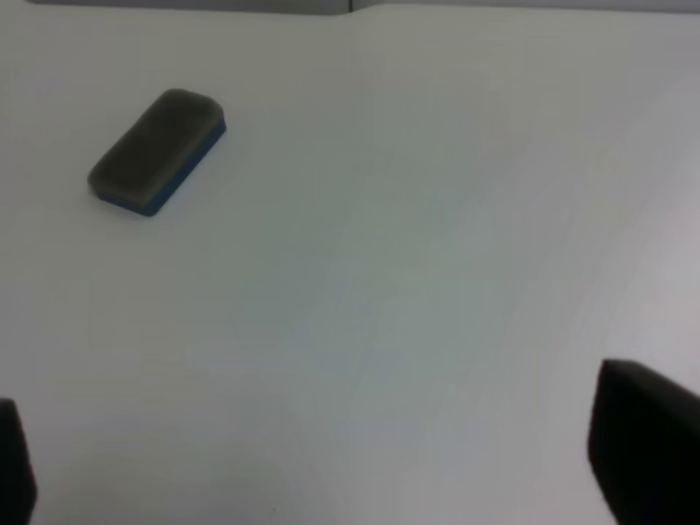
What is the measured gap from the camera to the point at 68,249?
468mm

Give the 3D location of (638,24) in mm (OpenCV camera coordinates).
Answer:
(241, -215, 579)

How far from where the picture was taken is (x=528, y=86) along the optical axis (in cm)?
54.1

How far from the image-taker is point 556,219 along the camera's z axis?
1.523 feet

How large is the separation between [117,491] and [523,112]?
390 mm

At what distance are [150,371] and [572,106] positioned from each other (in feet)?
1.21

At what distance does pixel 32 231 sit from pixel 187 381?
174 mm

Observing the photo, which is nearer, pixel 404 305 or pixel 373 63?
pixel 404 305

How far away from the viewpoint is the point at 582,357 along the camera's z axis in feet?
1.33

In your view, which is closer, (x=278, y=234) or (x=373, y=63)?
(x=278, y=234)

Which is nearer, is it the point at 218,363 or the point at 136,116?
the point at 218,363

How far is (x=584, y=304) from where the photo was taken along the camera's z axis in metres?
0.42

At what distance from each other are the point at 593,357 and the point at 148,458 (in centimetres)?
26.6

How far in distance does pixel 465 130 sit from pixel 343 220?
0.13 m

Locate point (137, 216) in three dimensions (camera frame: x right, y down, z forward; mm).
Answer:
(-157, -43, 483)

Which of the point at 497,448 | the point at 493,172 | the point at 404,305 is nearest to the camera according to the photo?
the point at 497,448

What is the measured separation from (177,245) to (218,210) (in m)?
0.04

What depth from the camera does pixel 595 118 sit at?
20.37 inches

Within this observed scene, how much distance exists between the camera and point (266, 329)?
1.392 feet

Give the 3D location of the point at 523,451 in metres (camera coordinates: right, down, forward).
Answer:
(0.092, 0.097, 0.374)

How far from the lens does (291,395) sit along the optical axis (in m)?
0.40

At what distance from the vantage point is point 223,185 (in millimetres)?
496

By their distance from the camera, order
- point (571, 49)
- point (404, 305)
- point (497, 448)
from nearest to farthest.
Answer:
point (497, 448) < point (404, 305) < point (571, 49)
